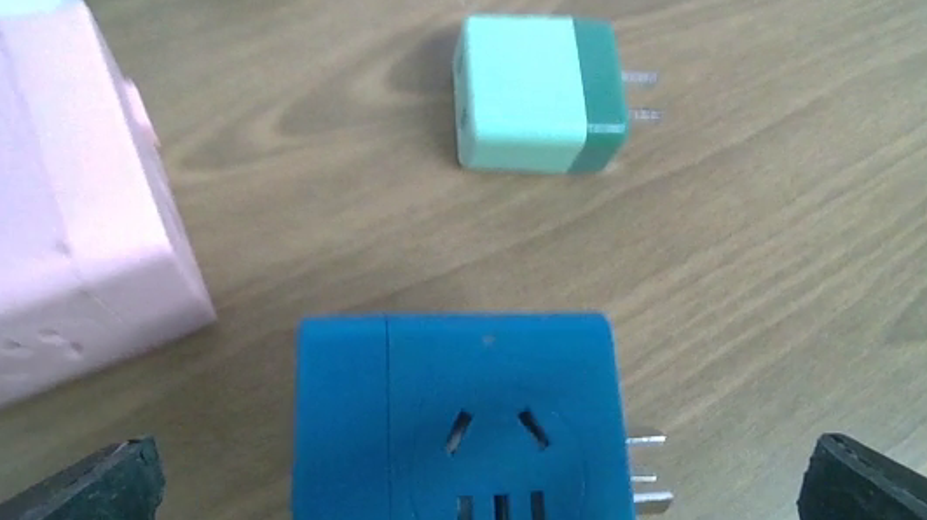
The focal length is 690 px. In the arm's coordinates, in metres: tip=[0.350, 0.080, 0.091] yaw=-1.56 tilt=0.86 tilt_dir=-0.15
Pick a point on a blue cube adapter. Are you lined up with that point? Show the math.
Blue cube adapter: pixel (465, 517)
Spot straight below the gripper: (457, 489)
Offset right in the picture ~ 0.001 m
Offset up in the picture ~ -0.004 m
Picture right, in the arm's axes = (cos(yaw), sin(yaw)) = (cos(-1.56), sin(-1.56)) = (0.011, -1.000)
Picture up, in the arm's axes = (-sin(yaw), cos(yaw)) = (1.000, 0.011)
Move = offset right * picture right + offset up * picture up = 0.001 * (0.011, -1.000) + (-0.004) * (1.000, 0.011) = (-0.004, -0.001) m
Target = tip + move = (0.350, 0.080) + (-0.004, -0.001) = (0.346, 0.079) m
Distance to move = sqrt((-0.004)**2 + (-0.001)**2) = 0.004 m
Lined up (within 0.02 m)? 0.004 < 0.02, so yes
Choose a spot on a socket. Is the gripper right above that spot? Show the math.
Socket: pixel (58, 269)
Spot straight below the gripper: (457, 489)
Offset right in the picture ~ -0.069 m
Offset up in the picture ~ 0.036 m
Picture right, in the arm's axes = (cos(yaw), sin(yaw)) = (cos(-1.56), sin(-1.56)) = (0.011, -1.000)
Picture up, in the arm's axes = (-sin(yaw), cos(yaw)) = (1.000, 0.011)
Move = offset right * picture right + offset up * picture up = -0.069 * (0.011, -1.000) + 0.036 * (1.000, 0.011) = (0.035, 0.069) m
Target = tip + move = (0.350, 0.080) + (0.035, 0.069) = (0.385, 0.149) m
Distance to move = sqrt(0.035**2 + 0.069**2) = 0.077 m
Lined up (within 0.02 m)? 0.077 >= 0.02, so no
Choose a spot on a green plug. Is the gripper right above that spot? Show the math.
Green plug: pixel (542, 107)
Spot straight below the gripper: (457, 489)
Offset right in the picture ~ 0.028 m
Offset up in the picture ~ 0.099 m
Picture right, in the arm's axes = (cos(yaw), sin(yaw)) = (cos(-1.56), sin(-1.56)) = (0.011, -1.000)
Picture up, in the arm's axes = (-sin(yaw), cos(yaw)) = (1.000, 0.011)
Move = offset right * picture right + offset up * picture up = 0.028 * (0.011, -1.000) + 0.099 * (1.000, 0.011) = (0.099, -0.027) m
Target = tip + move = (0.350, 0.080) + (0.099, -0.027) = (0.449, 0.053) m
Distance to move = sqrt(0.099**2 + (-0.027)**2) = 0.103 m
Lined up (within 0.02 m)? 0.103 >= 0.02, so no
